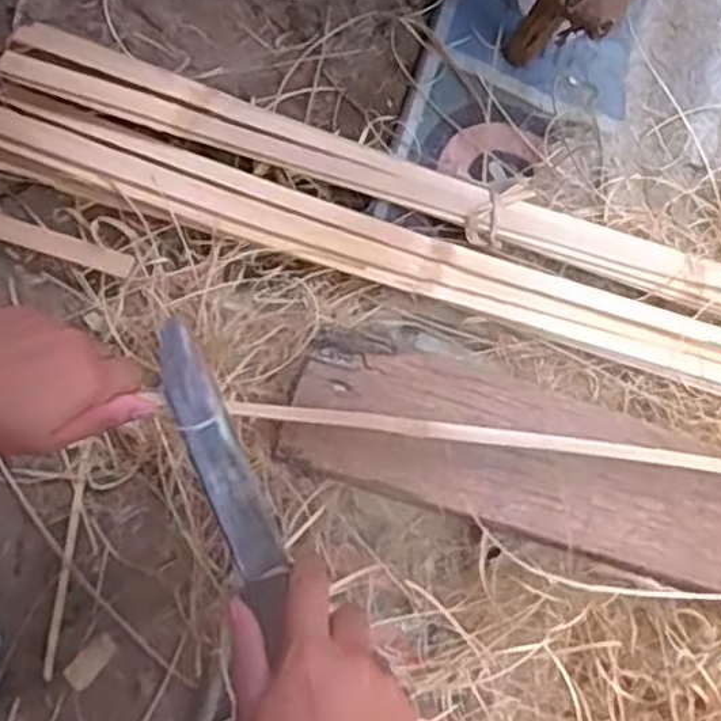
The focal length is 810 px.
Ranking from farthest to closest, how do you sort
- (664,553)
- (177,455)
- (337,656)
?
(177,455)
(664,553)
(337,656)

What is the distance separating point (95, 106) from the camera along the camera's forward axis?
0.74 m

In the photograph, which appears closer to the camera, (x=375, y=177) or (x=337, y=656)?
(x=337, y=656)

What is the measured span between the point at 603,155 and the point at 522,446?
0.37m

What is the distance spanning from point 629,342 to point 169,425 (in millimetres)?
403

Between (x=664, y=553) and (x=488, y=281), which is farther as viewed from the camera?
(x=488, y=281)

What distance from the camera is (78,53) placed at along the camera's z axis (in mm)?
730

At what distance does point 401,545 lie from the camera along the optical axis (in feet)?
2.23

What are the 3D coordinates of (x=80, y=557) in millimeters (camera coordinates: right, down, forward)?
(-210, 146, 684)

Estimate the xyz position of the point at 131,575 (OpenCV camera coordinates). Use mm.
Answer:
(-172, 160, 683)

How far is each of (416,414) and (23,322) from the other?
0.26m

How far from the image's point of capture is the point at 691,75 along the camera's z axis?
2.707 feet

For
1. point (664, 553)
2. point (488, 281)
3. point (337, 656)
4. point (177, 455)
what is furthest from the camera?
point (488, 281)

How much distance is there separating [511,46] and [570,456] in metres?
0.43

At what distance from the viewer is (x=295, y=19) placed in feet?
2.62

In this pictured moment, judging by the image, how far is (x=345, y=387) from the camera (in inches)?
23.59

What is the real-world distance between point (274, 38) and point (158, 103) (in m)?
0.14

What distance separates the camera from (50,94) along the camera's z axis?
0.73 meters

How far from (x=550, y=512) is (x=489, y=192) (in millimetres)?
321

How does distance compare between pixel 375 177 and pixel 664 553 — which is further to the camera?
pixel 375 177

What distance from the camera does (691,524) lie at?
1.970 feet

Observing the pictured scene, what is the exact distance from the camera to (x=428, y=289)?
27.98 inches

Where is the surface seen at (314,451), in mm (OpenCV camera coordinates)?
(-29, 60, 587)
